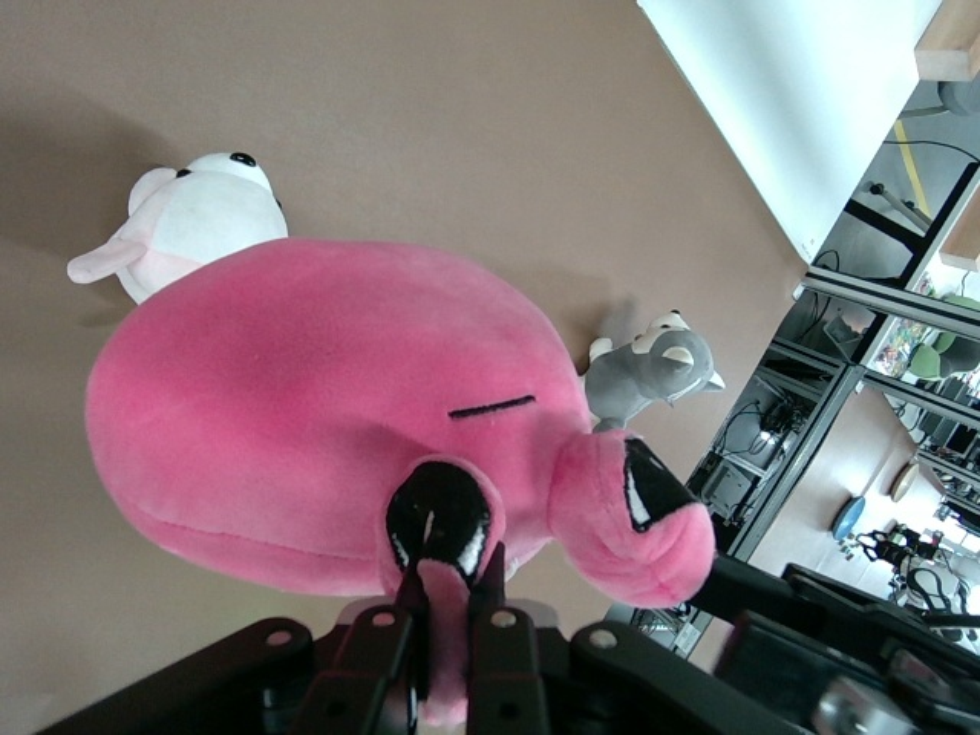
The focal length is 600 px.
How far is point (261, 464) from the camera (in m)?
0.166
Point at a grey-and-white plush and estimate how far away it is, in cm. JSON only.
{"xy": [668, 363], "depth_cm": 78.2}
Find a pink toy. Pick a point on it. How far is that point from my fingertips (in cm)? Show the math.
Where the fingertips would meet: at (457, 598), depth ≈ 16.4 cm
Pink toy: at (322, 417), depth ≈ 16.8 cm
Ahead = object depth - fingertip depth = 16.8 - 16.4 = 0.4 cm
Right of the fingertips ≈ -3.8 cm
Down from the fingertips ≈ -5.0 cm
Total distance = √(ahead² + right² + down²) = √(0.4² + (-3.8)² + (-5.0)²) = 6.3 cm
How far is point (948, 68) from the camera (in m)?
1.135
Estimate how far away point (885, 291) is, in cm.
117.2
